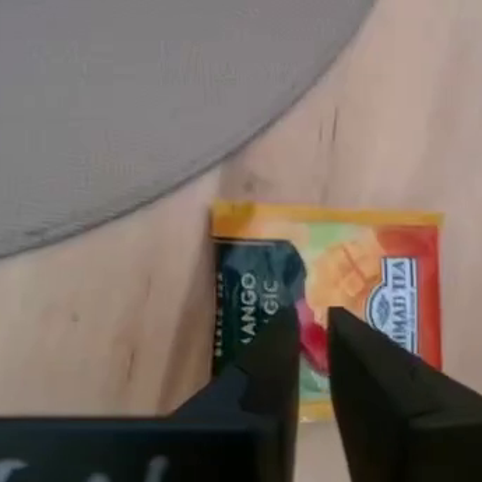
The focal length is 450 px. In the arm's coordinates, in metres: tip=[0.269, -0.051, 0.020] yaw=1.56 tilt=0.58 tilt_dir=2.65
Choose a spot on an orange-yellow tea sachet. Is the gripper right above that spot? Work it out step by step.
Orange-yellow tea sachet: at (312, 259)
Where the gripper would land: (280, 329)
Gap right in the picture ~ 0.008 m
Gap up in the picture ~ 0.021 m
Picture right, in the arm's axes = (cos(yaw), sin(yaw)) = (cos(1.56), sin(1.56)) = (0.011, 1.000)
Picture up, in the arm's axes = (-sin(yaw), cos(yaw)) = (-1.000, 0.011)
Move = gap right * picture right + gap up * picture up = 0.008 * (0.011, 1.000) + 0.021 * (-1.000, 0.011) = (-0.021, 0.008) m
Target = tip + move = (0.269, -0.051) + (-0.021, 0.008) = (0.248, -0.043) m
Length of the move = sqrt((-0.021)**2 + 0.008**2) = 0.022 m
Lined up (within 0.02 m)? 0.022 >= 0.02, so no
